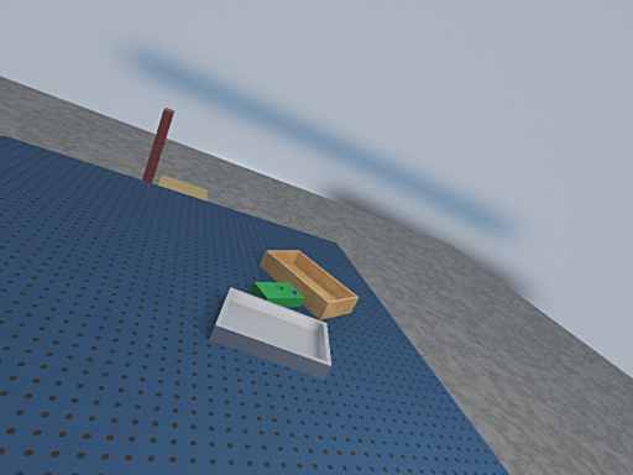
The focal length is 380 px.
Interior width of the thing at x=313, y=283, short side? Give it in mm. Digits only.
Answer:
116
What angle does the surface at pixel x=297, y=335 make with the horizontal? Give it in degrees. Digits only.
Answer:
0
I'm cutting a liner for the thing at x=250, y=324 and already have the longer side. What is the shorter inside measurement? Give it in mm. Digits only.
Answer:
121
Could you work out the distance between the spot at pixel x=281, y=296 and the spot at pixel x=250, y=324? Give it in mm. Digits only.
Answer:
130
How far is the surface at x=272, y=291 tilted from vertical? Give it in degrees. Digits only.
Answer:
88
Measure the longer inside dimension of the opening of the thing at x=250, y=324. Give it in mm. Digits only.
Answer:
192
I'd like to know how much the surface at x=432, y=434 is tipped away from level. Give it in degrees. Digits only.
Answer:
0
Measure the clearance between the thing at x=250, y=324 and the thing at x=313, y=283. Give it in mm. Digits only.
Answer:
61
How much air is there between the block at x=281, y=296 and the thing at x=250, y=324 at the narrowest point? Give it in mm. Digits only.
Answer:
25
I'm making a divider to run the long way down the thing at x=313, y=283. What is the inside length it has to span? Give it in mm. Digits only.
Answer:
215
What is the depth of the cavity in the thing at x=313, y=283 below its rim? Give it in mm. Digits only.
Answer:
41
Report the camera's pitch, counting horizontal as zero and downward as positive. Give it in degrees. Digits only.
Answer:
16
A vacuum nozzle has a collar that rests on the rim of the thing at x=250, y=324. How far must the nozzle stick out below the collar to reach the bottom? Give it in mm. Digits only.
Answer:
23
